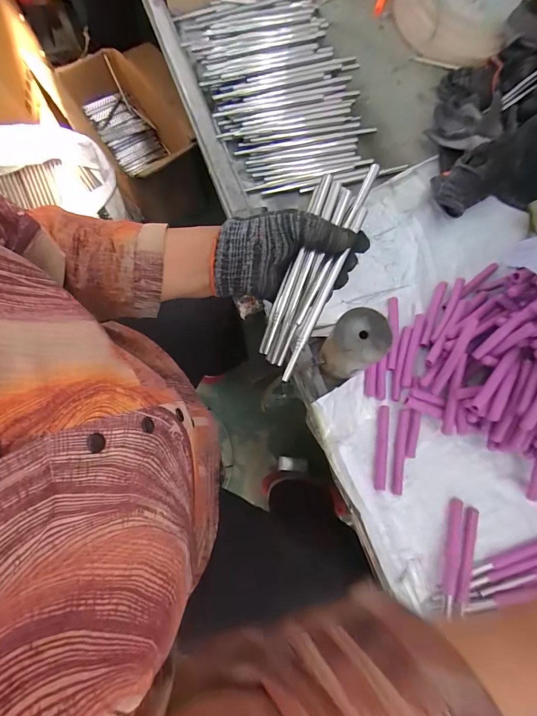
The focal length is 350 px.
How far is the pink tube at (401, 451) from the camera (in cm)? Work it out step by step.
Opposite edges: (404, 409), (395, 495)
Real size ~ 11.1 cm
Apparent size = sqrt((404 - 395)**2 + (495 - 409)**2) = 86 px
Depth = focal length * real size / apparent size = 350 * 11.1 / 86 = 45.2 cm
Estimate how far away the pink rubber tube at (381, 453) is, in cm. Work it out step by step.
Opposite edges: (383, 405), (379, 490)
Real size ~ 11.1 cm
Apparent size = sqrt((383 - 379)**2 + (490 - 405)**2) = 85 px
Depth = focal length * real size / apparent size = 350 * 11.1 / 85 = 45.7 cm
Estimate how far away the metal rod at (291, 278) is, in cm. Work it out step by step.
Opposite edges: (329, 174), (265, 355)
Real size ~ 18.3 cm
Apparent size = sqrt((329 - 265)**2 + (355 - 174)**2) = 192 px
Depth = focal length * real size / apparent size = 350 * 18.3 / 192 = 33.4 cm
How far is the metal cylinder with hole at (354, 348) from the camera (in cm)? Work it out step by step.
Opposite edges: (323, 373), (382, 314)
Real size ~ 10.2 cm
Apparent size = sqrt((382 - 323)**2 + (373 - 314)**2) = 83 px
Depth = focal length * real size / apparent size = 350 * 10.2 / 83 = 43.0 cm
